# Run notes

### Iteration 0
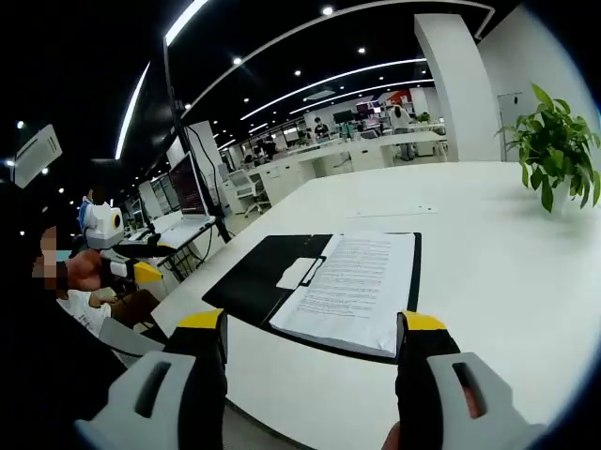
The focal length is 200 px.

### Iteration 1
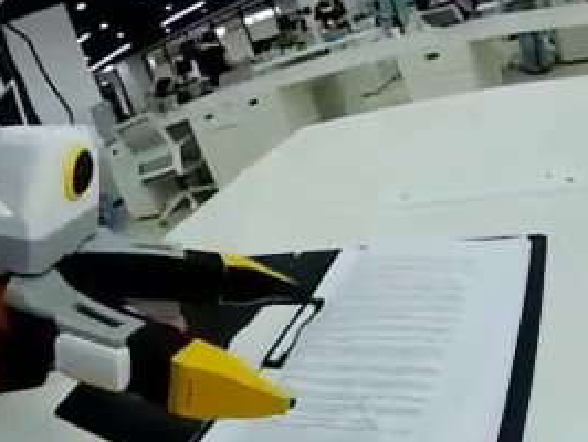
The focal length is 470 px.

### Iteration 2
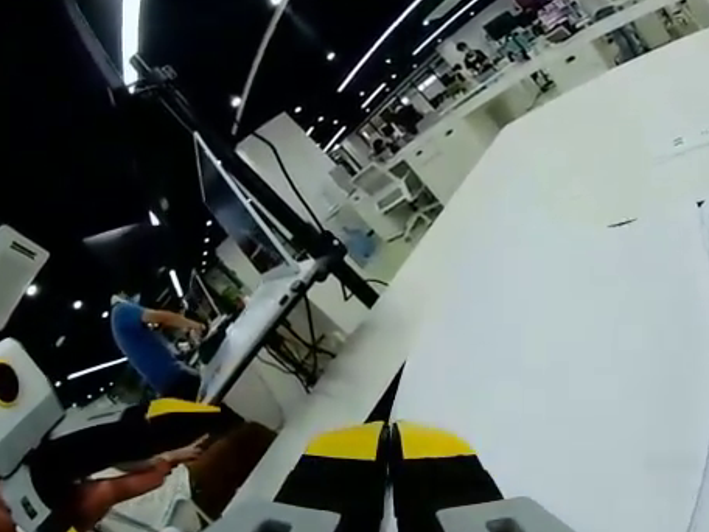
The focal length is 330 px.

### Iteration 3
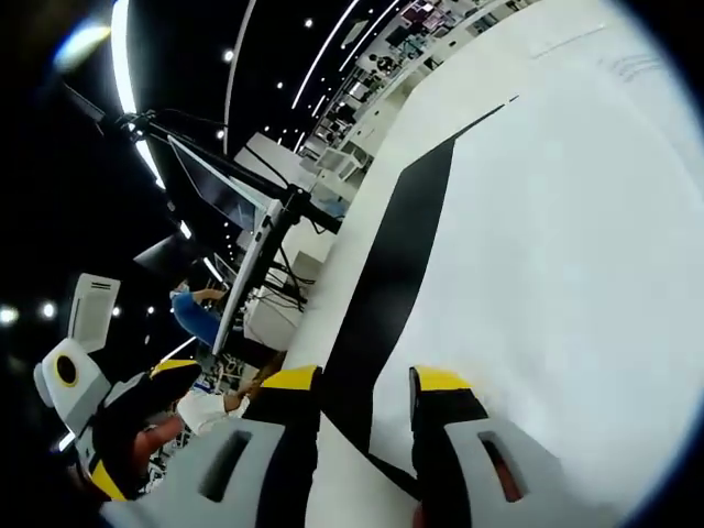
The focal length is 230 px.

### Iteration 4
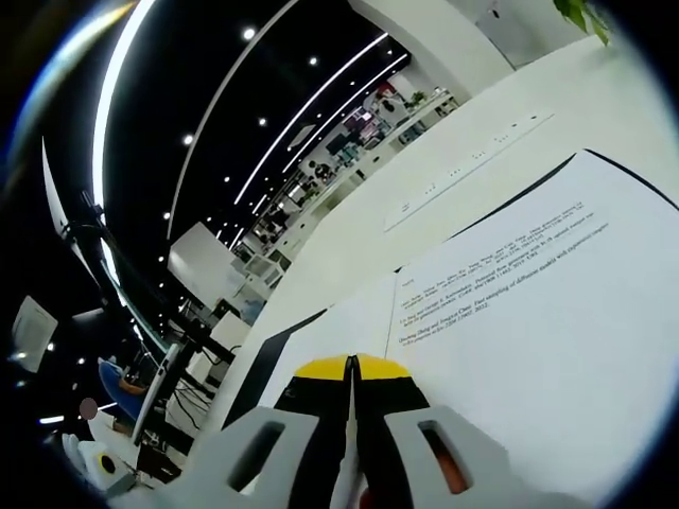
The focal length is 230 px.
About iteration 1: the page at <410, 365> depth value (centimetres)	33
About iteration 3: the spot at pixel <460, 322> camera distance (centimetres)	11
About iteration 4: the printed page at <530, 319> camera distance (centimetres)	7
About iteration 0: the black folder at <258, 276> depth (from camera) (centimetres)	48
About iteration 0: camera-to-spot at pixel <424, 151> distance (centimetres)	397
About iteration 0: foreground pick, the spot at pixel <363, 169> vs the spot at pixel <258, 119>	spot at pixel <363, 169>
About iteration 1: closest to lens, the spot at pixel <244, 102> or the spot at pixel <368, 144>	spot at pixel <368, 144>
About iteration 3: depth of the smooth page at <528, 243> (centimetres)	9
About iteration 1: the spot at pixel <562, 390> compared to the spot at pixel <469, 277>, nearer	spot at pixel <562, 390>
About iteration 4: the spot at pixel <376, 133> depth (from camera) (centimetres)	427
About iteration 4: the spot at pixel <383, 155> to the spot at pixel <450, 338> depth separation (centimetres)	186
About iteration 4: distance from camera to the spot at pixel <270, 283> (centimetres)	321
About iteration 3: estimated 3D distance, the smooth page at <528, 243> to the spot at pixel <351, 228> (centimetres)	32
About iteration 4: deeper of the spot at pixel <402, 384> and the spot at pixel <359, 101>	spot at pixel <359, 101>
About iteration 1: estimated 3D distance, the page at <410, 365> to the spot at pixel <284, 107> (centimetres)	260
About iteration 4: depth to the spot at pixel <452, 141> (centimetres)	38
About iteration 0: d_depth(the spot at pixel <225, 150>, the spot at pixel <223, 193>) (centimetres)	115
